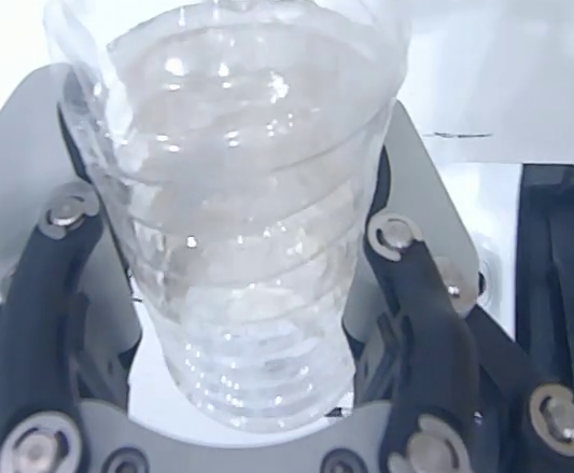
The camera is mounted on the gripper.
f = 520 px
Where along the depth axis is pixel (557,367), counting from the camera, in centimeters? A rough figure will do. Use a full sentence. The camera is separated from pixel (557,367) by 75 cm.
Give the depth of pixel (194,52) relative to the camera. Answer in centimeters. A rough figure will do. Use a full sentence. Measured from the camera, pixel (194,52) is 8 cm away.
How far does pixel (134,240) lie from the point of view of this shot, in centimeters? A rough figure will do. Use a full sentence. The estimated depth of pixel (134,240) from the camera is 10 cm.
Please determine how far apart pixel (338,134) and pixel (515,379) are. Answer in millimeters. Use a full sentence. The Euclidean distance from pixel (338,134) to pixel (515,379) measures 47 mm.
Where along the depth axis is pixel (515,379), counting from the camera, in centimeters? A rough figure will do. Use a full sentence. Pixel (515,379) is at a depth of 9 cm.
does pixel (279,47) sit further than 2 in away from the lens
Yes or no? Yes.
